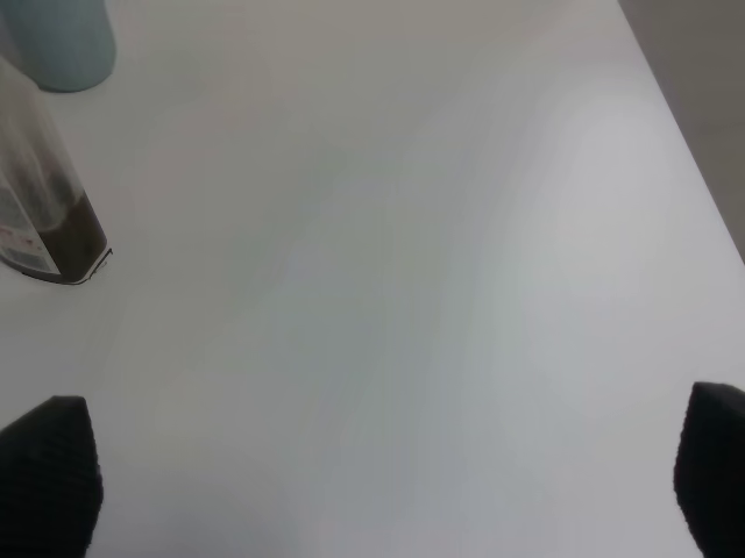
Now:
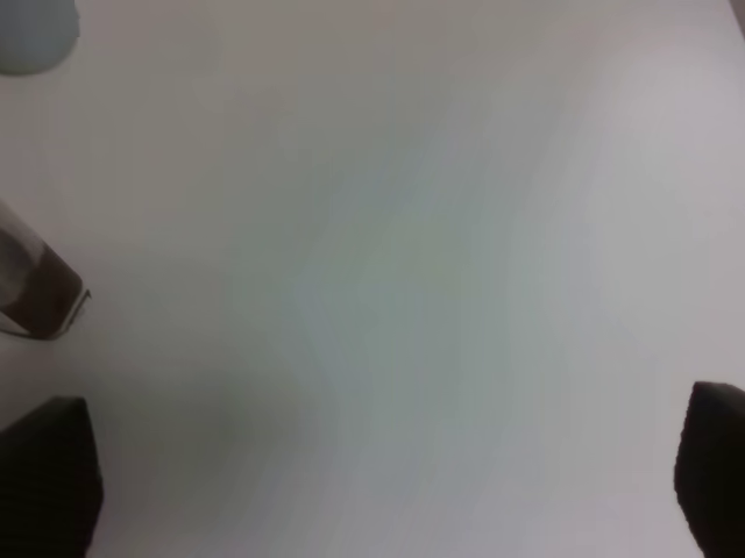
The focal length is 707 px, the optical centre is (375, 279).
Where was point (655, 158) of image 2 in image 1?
[576, 172]
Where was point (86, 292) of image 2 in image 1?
[109, 250]
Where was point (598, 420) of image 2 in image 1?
[537, 351]
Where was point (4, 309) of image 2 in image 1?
[46, 237]
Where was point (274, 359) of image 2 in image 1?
[265, 304]
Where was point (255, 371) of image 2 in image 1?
[249, 312]
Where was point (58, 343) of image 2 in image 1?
[81, 288]
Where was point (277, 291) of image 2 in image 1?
[268, 255]
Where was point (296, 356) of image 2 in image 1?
[283, 302]
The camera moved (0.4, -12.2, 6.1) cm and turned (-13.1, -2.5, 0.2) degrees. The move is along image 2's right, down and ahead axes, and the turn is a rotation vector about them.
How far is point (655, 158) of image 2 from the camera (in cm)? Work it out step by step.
Match in image 1: (576, 172)
Lens distortion: small
With the camera's turn undone = (576, 172) rotated by (13.1, 2.5, -0.2) degrees = (623, -6)
Disparity in y = -6 - 158 = -164 px
Pixels from centre = -6 - 279 = -285 px
Depth = (focal length * move down - pixels from centre * move ahead) / disparity = (707 * (-12.2) - (-285) * 6.1) / (-164) = (-8625.4 - (-1738.5)) / (-164) = -6886.9 / (-164) = 42.0 cm
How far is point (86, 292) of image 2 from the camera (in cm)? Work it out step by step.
Match in image 1: (109, 250)
Lens distortion: small
With the camera's turn undone = (109, 250) rotated by (13.1, 2.5, -0.2) degrees = (135, 86)
Disparity in y = 86 - 292 = -206 px
Pixels from centre = 86 - 279 = -193 px
Depth = (focal length * move down - pixels from centre * move ahead) / disparity = (707 * (-12.2) - (-193) * 6.1) / (-206) = (-8625.4 - (-1177.3)) / (-206) = -7448.1 / (-206) = 36.2 cm
